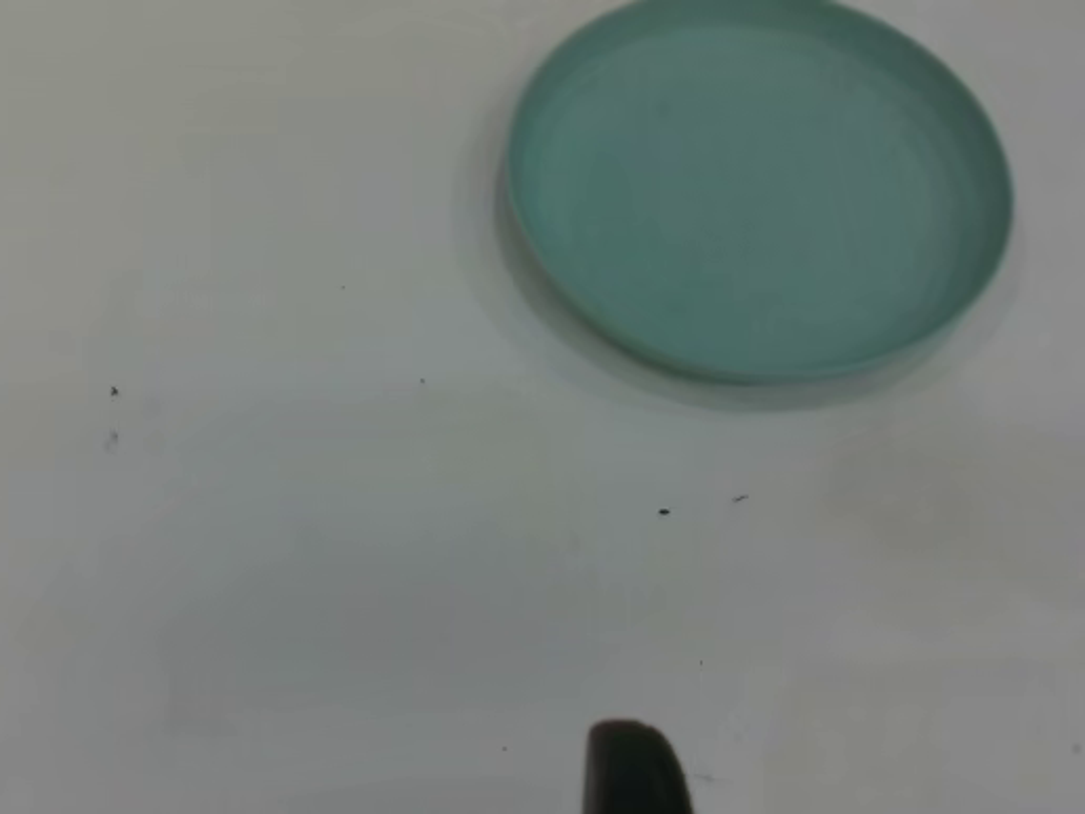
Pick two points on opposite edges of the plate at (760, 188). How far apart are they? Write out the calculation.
True size: about 19.8 cm
Edges: (509, 190), (1010, 190)
Size in pixels = 1010 - 509 = 501 px
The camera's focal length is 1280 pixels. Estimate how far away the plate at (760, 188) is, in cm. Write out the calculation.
Depth = focal length * true size / size in pixels = 1280 * 19.8 / 501 = 50.6 cm
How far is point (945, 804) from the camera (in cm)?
42.3
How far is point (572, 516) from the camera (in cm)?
46.5
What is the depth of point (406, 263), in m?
0.512
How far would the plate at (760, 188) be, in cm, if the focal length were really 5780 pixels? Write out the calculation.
Depth = focal length * true size / size in pixels = 5780 * 19.8 / 501 = 228.4 cm
